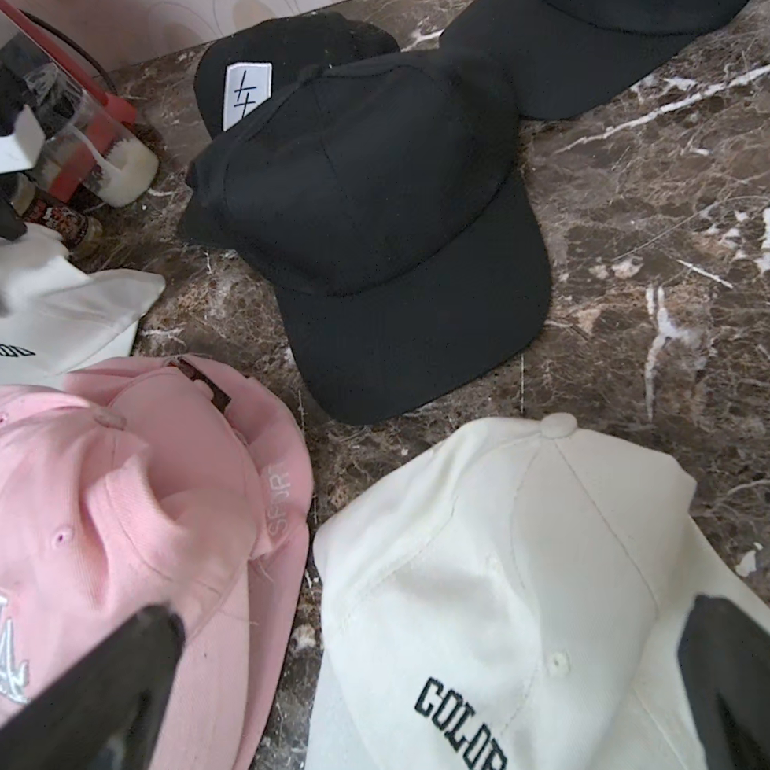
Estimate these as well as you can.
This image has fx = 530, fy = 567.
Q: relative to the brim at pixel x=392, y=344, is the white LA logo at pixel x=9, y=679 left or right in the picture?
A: Left
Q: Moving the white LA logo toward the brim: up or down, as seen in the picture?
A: Up
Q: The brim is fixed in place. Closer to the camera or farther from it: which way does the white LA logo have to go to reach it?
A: Farther
